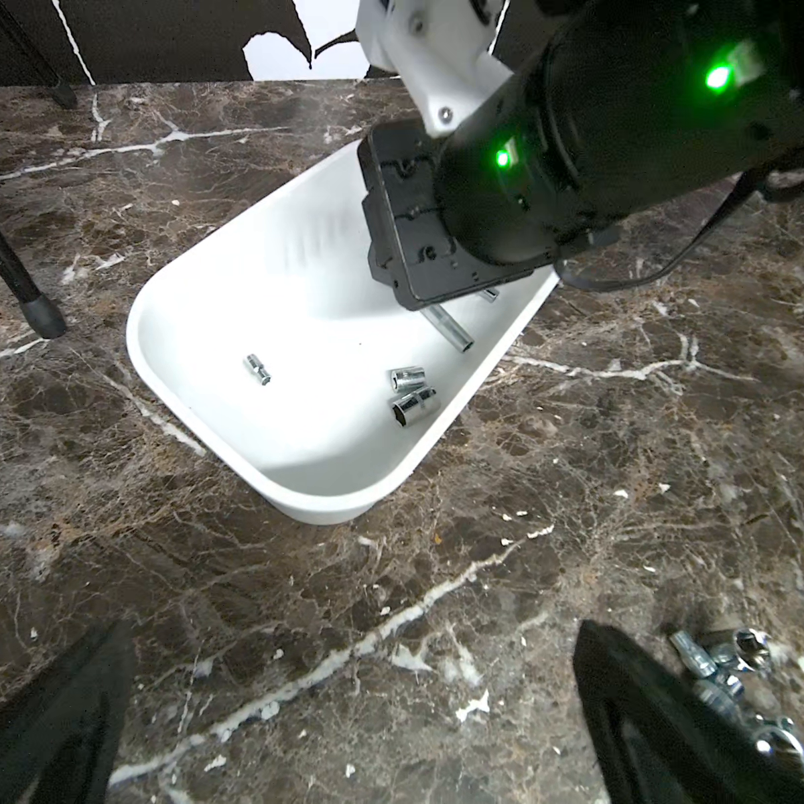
Gripper aimed at the small socket @ (404, 378), within 1.8 centimetres? Reply YES or NO.
NO
Estimate how much forward motion is left before the fingertips draw even with the small socket @ (404, 378). Use cm.
19.7 centimetres
